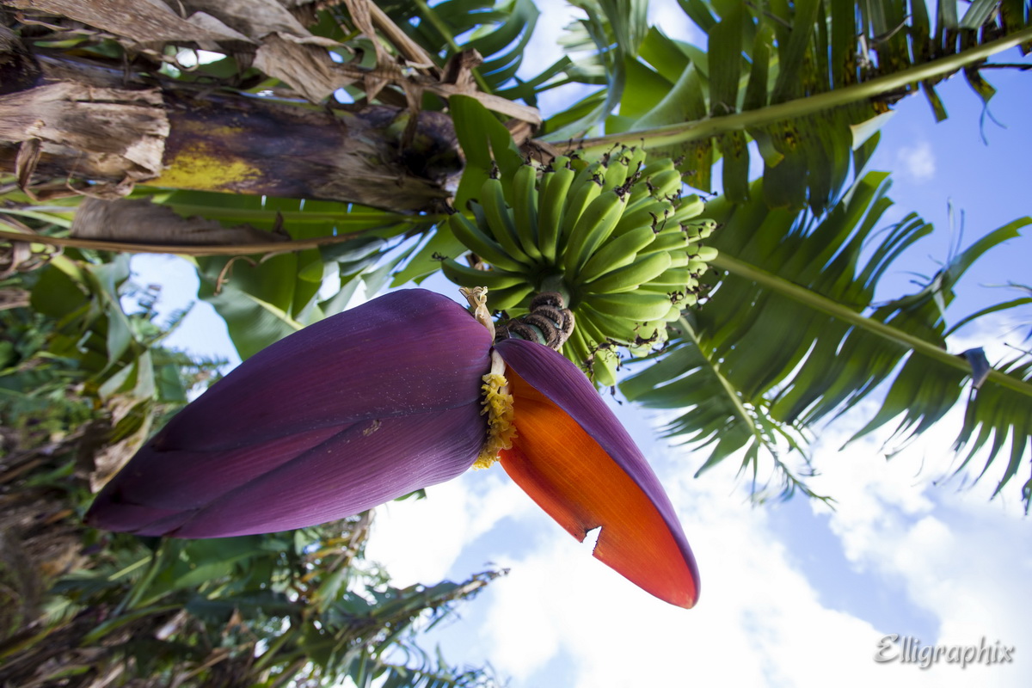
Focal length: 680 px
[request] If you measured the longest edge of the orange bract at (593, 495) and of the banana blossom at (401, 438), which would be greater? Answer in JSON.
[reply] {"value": "banana blossom"}
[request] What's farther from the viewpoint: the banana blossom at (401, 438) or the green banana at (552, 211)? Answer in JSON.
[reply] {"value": "green banana"}
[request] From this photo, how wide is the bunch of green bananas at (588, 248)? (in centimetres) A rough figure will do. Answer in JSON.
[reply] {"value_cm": 31}
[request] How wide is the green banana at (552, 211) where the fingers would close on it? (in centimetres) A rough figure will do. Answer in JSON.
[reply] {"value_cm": 3}
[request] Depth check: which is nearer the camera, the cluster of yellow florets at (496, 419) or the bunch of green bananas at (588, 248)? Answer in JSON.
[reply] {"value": "cluster of yellow florets"}
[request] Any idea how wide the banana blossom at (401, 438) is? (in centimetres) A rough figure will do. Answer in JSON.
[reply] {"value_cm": 14}
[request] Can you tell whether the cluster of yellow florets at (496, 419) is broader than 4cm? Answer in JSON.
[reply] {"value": false}
